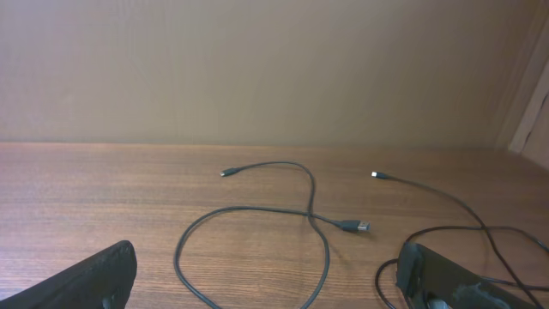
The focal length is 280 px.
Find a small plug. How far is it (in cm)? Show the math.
Location: (352, 226)
Endpoints: (338, 225), (370, 225)
Size in the image = 370 - 338 = 32 px
Real size ≈ 4.2 cm
Distance from the camera = focal length * real size / size in the image = 280 * 4.2 / 32 = 36.8 cm
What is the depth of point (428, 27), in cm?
54.5
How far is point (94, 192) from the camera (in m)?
0.460
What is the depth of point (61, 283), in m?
0.063
